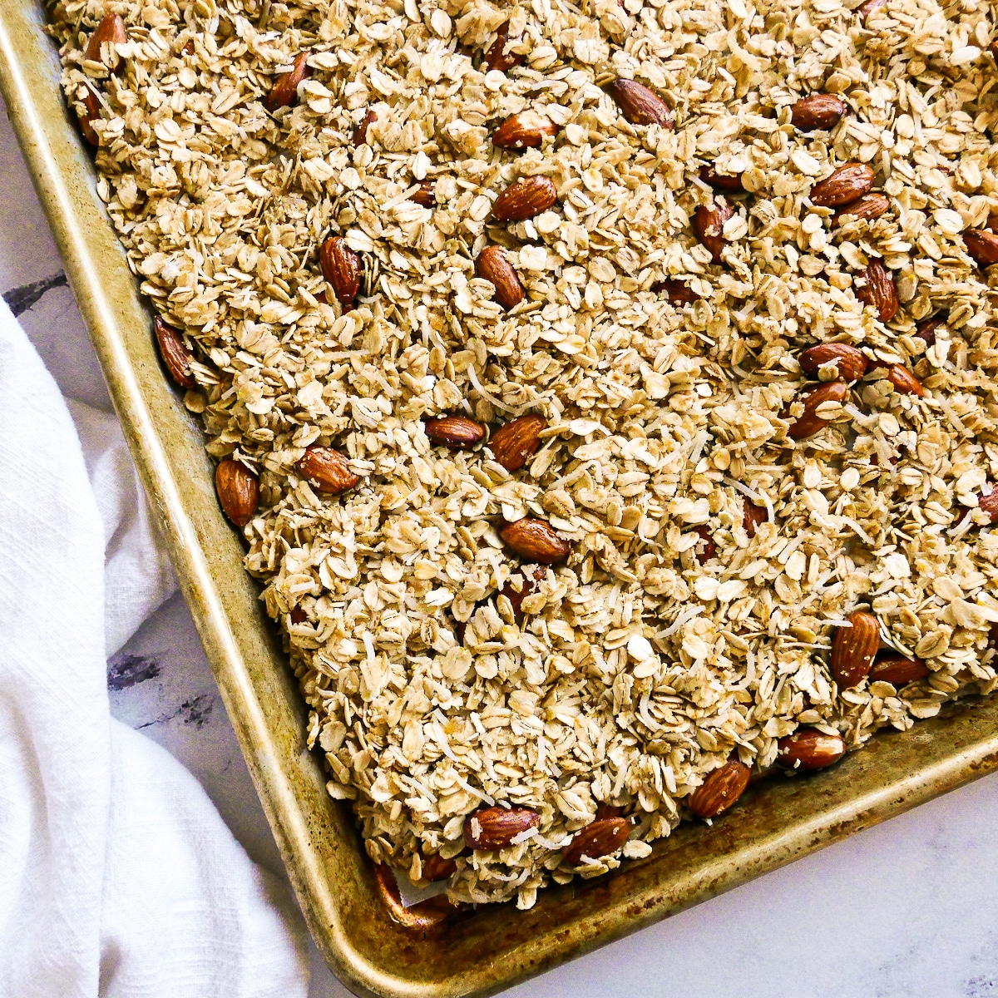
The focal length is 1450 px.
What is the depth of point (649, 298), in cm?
42.4
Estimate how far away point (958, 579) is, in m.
0.410
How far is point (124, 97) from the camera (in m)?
0.421
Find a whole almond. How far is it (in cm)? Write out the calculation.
Position in the image: (854, 649)
Edge pixels: (842, 689), (867, 610)
Apparent size = √((867 - 842)² + (689 - 610)²) = 83 px
Actual size ≈ 2.3 cm
Distance from the camera = focal length × actual size / apparent size = 1450 × 2.3 / 83 = 40.2 cm
